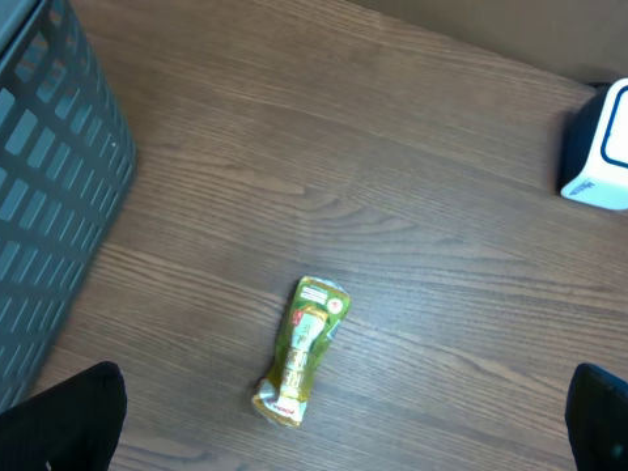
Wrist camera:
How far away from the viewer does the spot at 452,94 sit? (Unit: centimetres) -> 51.2 centimetres or so.
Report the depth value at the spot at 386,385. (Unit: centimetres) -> Roughly 43.4 centimetres from the viewpoint.
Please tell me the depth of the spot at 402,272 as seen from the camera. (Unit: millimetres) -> 460 millimetres or so.
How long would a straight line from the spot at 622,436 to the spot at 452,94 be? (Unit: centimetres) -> Estimated: 49.9 centimetres.
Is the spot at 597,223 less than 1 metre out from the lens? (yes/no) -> yes
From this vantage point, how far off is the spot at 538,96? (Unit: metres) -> Estimated at 0.520 metres.
